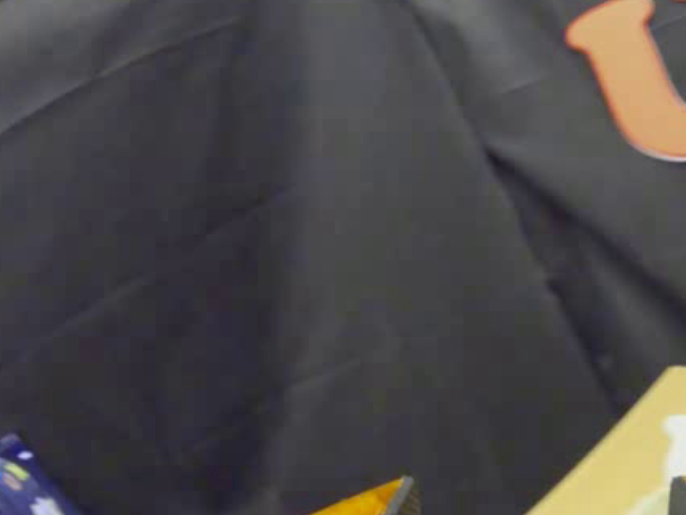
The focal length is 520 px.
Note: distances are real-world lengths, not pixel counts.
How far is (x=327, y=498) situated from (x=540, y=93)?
37.76 inches

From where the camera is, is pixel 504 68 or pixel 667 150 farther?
pixel 504 68

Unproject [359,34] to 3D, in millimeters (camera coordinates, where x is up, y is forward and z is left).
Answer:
(539, 1026, 4)

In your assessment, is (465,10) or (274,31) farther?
(274,31)

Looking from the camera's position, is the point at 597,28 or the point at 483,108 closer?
the point at 597,28

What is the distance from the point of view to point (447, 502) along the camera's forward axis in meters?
0.926

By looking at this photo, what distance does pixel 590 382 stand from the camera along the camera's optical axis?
3.066 feet

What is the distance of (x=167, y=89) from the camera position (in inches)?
38.36

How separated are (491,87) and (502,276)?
42.4 centimetres

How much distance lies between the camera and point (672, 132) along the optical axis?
622mm

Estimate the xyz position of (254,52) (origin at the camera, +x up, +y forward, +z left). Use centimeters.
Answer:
(47.6, 100.9, 22.7)

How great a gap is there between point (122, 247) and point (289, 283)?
0.347 metres

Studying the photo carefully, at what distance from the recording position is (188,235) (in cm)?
96.0

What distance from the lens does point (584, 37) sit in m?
0.697

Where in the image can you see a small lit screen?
[28,512]

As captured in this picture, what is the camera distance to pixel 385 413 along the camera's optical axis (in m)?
0.947

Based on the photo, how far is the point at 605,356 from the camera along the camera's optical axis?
91.3 centimetres

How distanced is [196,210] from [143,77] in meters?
0.351
